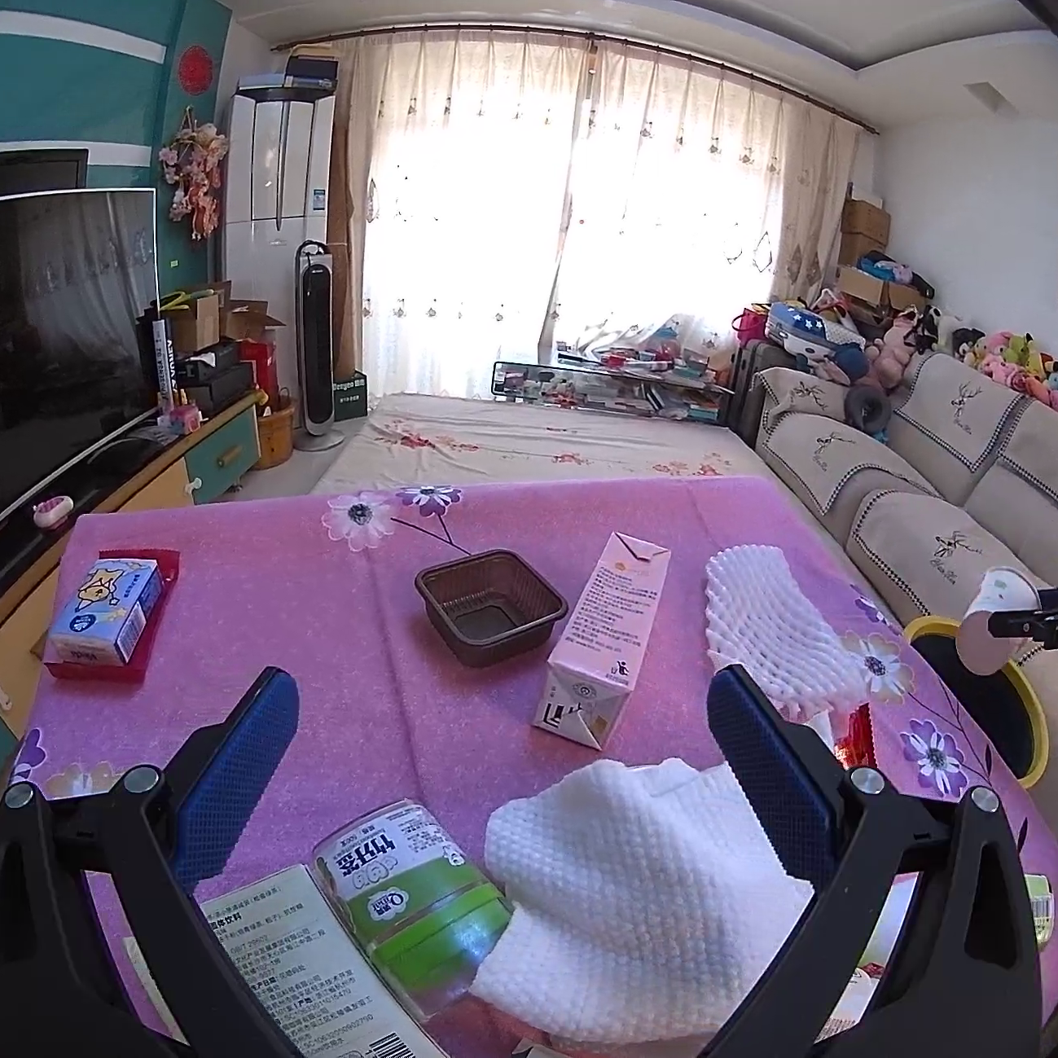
Before I pick it up, is the pink milk carton wider than 23 mm? True or false?
true
Between the pink milk carton and the brown tray, what's closest to the camera?
pink milk carton
The blue tissue box at (106, 609) is how far from the pink milk carton at (603, 635) in millimetres? Number only.
274
How far off is the pink table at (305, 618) from the green bottle at (419, 895) in millimetres? Number only.
193
what depth is the pink table at
Use millimetres. Number only.
280
